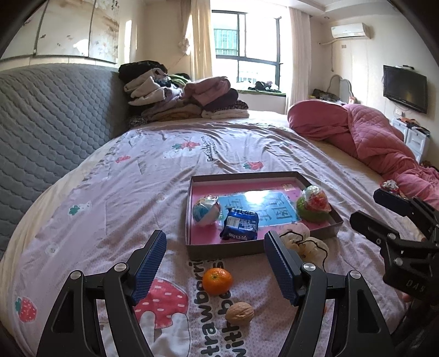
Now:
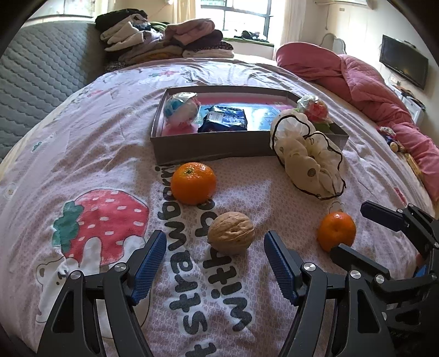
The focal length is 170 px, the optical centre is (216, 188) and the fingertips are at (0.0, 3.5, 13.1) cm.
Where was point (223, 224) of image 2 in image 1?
[234, 311]
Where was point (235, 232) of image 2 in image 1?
[241, 315]
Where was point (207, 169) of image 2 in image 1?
[227, 274]
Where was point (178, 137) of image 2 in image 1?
[205, 245]
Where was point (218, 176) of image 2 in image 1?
[234, 275]
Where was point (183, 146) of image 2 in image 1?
[209, 250]
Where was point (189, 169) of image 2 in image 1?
[215, 274]
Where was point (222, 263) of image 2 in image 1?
[233, 329]
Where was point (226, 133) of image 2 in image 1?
[241, 243]
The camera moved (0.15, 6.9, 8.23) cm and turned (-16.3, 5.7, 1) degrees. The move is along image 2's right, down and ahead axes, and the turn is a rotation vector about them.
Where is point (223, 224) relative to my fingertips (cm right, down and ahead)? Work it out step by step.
Match in image 1: (234, 311)
Lens distortion: too large to triangulate
Depth ≈ 11.7 cm
Right of the camera = (x - centre x) × depth / focal length = (223 - 216) × 11.7 / 170 = 0.5 cm
Down from the camera = (y - centre y) × depth / focal length = (224 - 188) × 11.7 / 170 = 2.5 cm
From the fingertips = (right, down, depth) - fingertips = (0.5, 2.5, 11.7) - (0.0, 3.5, 13.1) = (0.5, -1.0, -1.4) cm
If I closed now, would that point be between the fingertips? maybe
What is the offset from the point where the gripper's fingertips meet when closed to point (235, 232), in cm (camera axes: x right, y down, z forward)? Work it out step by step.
Match in image 1: (241, 315)
Lens distortion: too large to triangulate
Depth ≈ 11.3 cm
Right of the camera = (x - centre x) × depth / focal length = (235 - 216) × 11.3 / 170 = 1.3 cm
Down from the camera = (y - centre y) × depth / focal length = (232 - 188) × 11.3 / 170 = 2.9 cm
From the fingertips = (right, down, depth) - fingertips = (1.3, 2.9, 11.3) - (0.0, 3.5, 13.1) = (1.3, -0.6, -1.8) cm
If I closed now, would that point be between the fingertips? yes
